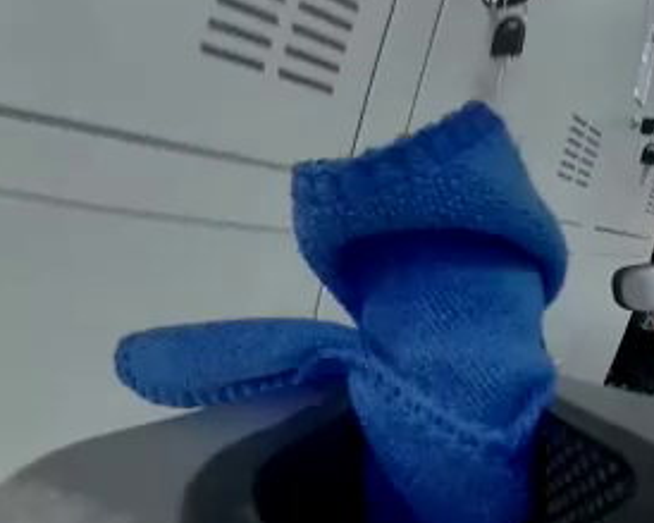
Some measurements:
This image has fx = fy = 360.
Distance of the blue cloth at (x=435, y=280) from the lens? about 83mm
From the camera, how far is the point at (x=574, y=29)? about 225mm
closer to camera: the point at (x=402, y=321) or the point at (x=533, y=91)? the point at (x=402, y=321)
